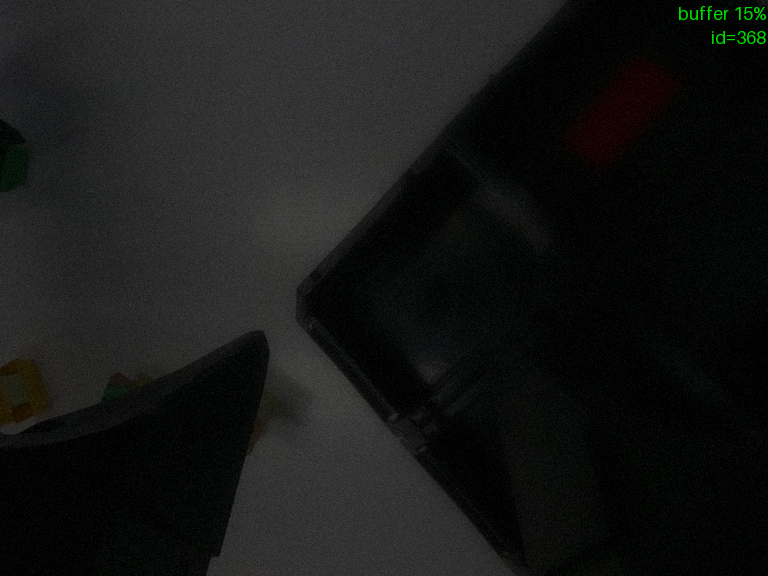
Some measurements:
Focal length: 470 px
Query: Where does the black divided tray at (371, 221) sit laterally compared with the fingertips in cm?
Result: left 0.9
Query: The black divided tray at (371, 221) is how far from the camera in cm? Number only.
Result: 29.3
